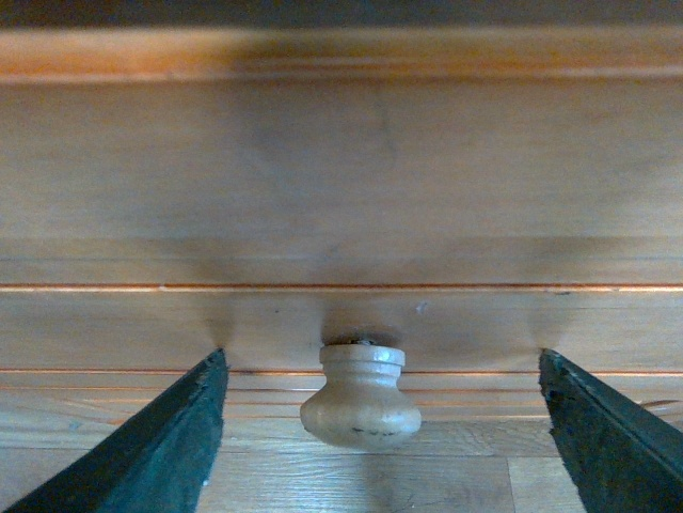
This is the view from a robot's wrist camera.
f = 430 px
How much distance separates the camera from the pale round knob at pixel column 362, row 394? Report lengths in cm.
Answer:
approx. 8.8 centimeters
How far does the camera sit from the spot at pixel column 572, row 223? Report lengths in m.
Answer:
approx. 0.051 meters
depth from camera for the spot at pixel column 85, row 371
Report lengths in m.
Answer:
approx. 0.127 meters
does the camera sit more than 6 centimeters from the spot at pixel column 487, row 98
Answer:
nope
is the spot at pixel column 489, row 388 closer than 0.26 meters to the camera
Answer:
yep
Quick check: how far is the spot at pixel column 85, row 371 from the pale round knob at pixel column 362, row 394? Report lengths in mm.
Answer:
approx. 91 millimeters
